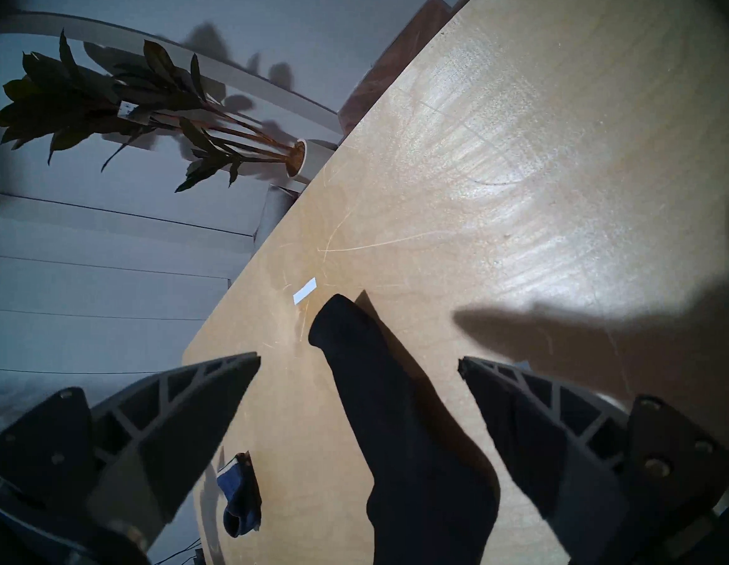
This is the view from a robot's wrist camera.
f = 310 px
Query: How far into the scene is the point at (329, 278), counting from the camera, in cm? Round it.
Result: 27cm
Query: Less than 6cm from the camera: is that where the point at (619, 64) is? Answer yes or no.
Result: no
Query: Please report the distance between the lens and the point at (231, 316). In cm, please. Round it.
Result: 47cm
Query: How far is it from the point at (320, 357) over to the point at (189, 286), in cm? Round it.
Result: 257cm
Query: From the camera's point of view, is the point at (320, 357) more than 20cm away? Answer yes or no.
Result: yes
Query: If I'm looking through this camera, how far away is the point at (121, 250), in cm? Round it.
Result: 196cm
